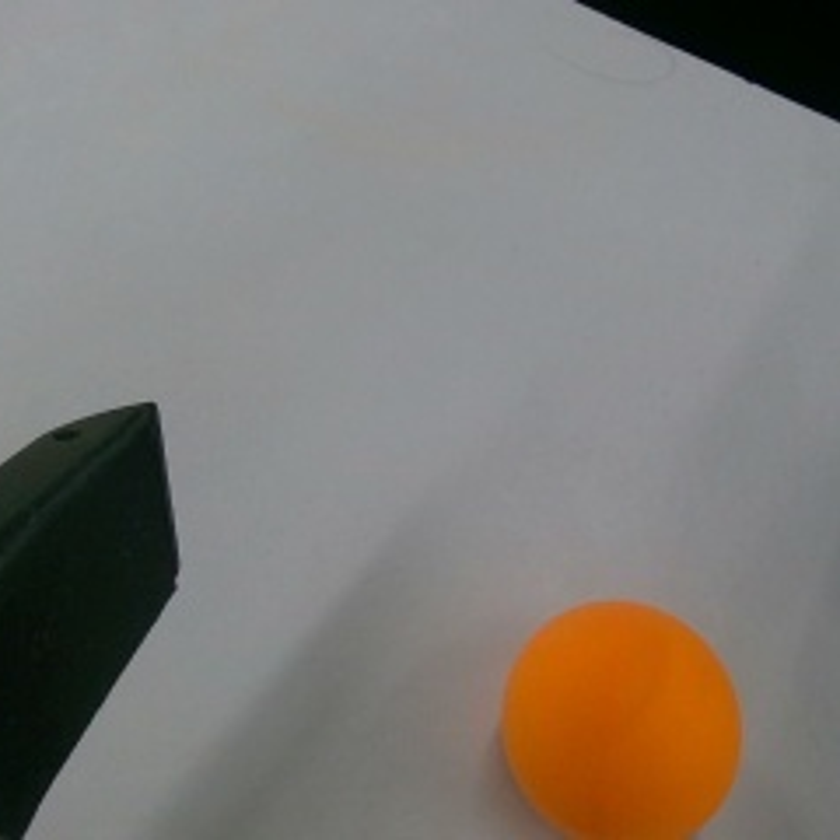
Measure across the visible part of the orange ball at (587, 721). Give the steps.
Actual span ≈ 3.8 cm
Edge pixels: (502, 721), (740, 721)
Apparent span = 740 - 502 = 238 px
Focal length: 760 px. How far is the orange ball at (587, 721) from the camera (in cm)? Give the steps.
Depth = focal length * actual span / apparent span = 760 * 3.8 / 238 = 12.1 cm
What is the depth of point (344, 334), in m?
0.20
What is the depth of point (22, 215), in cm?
19.9
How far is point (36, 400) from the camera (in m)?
0.17
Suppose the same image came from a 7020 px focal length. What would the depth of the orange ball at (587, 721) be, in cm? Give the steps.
Depth = focal length * actual span / apparent span = 7020 * 3.8 / 238 = 112.1 cm
